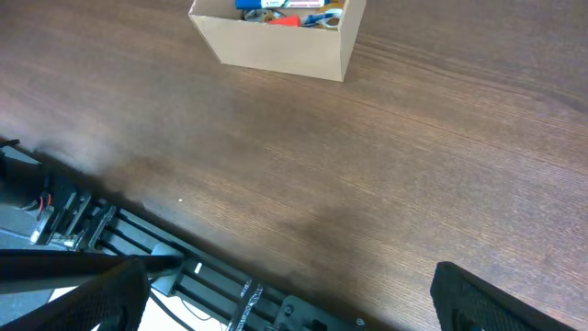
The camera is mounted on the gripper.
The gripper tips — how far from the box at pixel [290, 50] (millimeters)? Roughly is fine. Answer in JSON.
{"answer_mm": 322}
